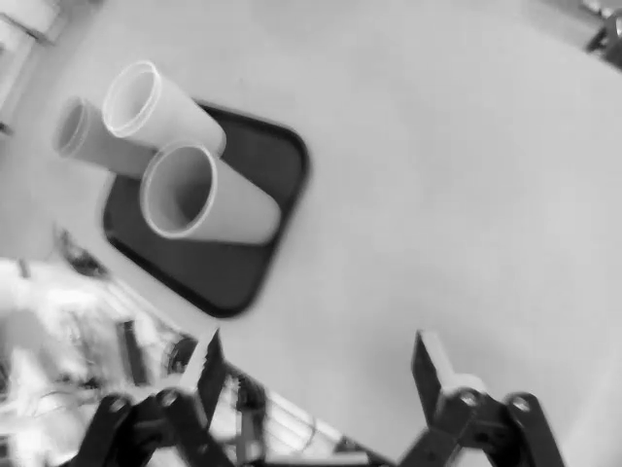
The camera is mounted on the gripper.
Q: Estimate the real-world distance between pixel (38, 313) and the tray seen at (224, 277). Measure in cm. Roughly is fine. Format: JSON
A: {"answer_cm": 59}
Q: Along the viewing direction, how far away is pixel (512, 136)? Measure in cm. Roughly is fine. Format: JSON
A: {"answer_cm": 36}
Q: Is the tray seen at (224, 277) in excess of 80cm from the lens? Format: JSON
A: {"answer": false}
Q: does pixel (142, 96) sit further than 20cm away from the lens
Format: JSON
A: {"answer": true}
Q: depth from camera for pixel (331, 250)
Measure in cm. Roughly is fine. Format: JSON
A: {"answer_cm": 42}
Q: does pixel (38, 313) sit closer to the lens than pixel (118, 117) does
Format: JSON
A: {"answer": false}
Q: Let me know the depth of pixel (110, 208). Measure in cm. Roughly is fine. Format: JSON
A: {"answer_cm": 55}
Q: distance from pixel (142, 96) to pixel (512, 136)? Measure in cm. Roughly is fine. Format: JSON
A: {"answer_cm": 45}
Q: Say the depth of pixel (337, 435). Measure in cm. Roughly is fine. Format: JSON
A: {"answer_cm": 53}
